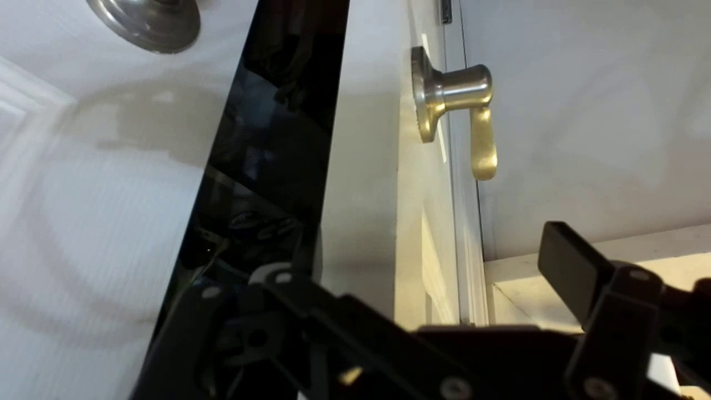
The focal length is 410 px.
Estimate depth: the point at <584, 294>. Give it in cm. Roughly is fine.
approx. 13 cm
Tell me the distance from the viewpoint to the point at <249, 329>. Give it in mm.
approx. 111 mm
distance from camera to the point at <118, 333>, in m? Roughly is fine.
approx. 0.18 m
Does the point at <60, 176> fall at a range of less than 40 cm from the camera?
yes
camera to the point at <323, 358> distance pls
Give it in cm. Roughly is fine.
approx. 10 cm
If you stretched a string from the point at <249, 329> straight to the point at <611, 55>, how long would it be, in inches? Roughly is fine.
approx. 35 in
